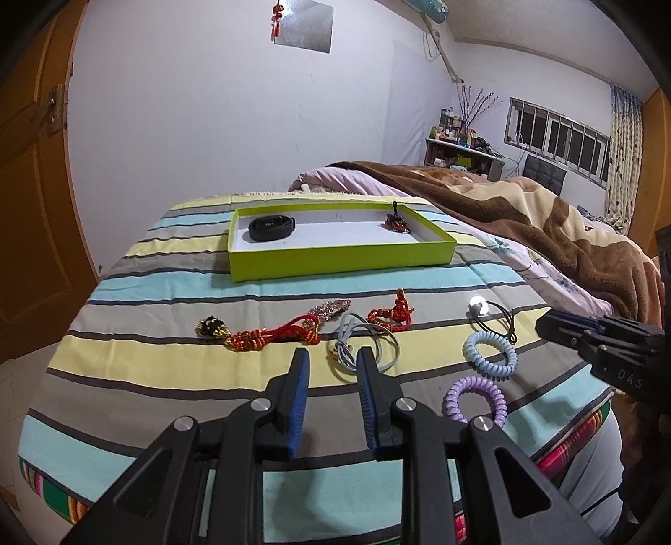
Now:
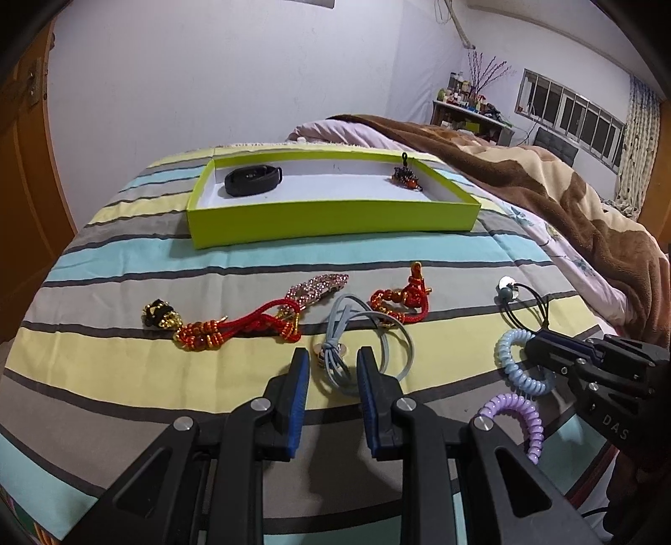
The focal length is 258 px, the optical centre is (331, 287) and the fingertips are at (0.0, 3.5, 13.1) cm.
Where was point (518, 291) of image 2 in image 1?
[488, 307]
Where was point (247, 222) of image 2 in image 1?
[274, 263]
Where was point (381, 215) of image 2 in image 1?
[375, 255]
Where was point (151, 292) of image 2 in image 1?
[200, 312]
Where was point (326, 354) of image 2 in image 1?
[338, 349]
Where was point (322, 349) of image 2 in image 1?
[335, 347]
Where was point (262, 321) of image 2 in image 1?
[292, 330]
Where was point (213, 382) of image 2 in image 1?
[259, 371]
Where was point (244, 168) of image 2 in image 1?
[263, 217]
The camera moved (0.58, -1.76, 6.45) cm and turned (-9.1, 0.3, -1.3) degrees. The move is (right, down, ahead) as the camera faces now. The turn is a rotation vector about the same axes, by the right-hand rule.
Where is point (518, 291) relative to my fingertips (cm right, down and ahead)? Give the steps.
Same point in image 1: (488, 307)
Lens distortion: too large to triangulate
Depth: about 18.7 cm
Right of the camera: about 16.7 cm
Down from the camera: about 0.3 cm
Offset = (right, down, depth) - fingertips = (16.7, 0.3, 18.7) - (0.0, 3.5, 13.1) = (16.7, -3.2, 5.6) cm
Would closing now pinch that exact spot? no
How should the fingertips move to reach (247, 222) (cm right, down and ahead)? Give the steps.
Same point in image 1: (274, 263)
Lens distortion: too large to triangulate
Depth: about 17.9 cm
Right of the camera: about -6.2 cm
Down from the camera: about -4.8 cm
Offset = (right, down, depth) - fingertips = (-6.2, -4.8, 17.9) - (0.0, 3.5, 13.1) = (-6.2, -8.3, 4.8) cm
Would closing now pinch that exact spot? no
